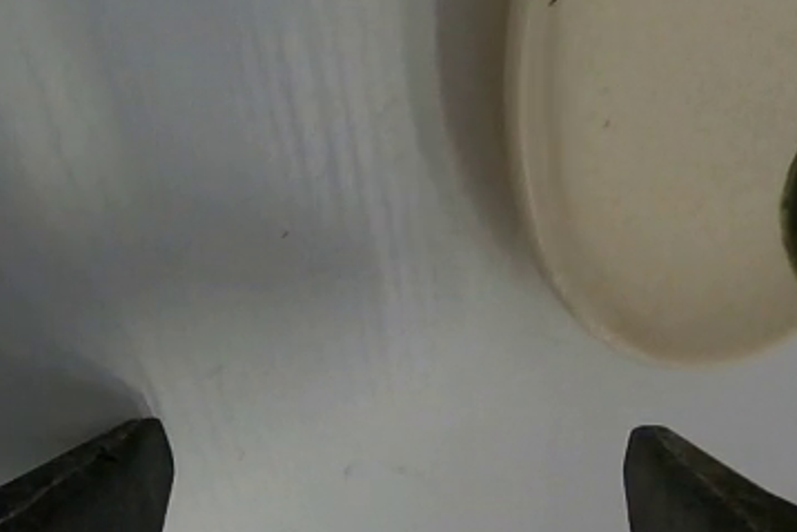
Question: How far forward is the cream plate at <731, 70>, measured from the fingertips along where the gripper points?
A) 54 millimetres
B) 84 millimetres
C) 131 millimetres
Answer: B

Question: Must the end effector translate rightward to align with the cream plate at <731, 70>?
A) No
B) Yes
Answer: B

